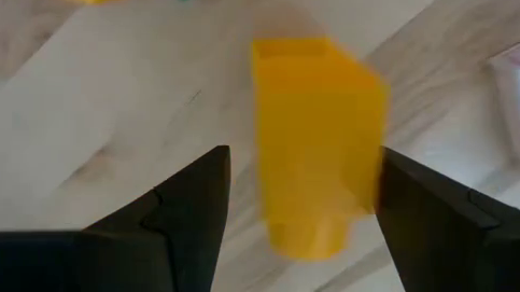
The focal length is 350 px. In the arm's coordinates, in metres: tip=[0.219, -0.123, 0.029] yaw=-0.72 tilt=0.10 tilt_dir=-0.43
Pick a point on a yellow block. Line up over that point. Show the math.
Yellow block: pixel (321, 94)
Spot straight below the gripper: (304, 162)
Gap right in the image ≈ 0.000 m
Gap up in the image ≈ 0.029 m
Image right, in the arm's axes = (cos(yaw), sin(yaw)) = (cos(-0.72), sin(-0.72)) = (0.752, -0.659)
Image up, in the arm's axes = (-sin(yaw), cos(yaw)) = (0.659, 0.752)
Move = gap right × image right + gap up × image up = 0.000 × (0.752, -0.659) + 0.029 × (0.659, 0.752) = (0.019, 0.022) m
Goal = tip + move = (0.219, -0.123) + (0.019, 0.022) = (0.238, -0.101) m
Distance to move = √(0.019² + 0.022²) = 0.029 m
Lined up already (within 0.02 m)? 0.029 ≥ 0.02, so no
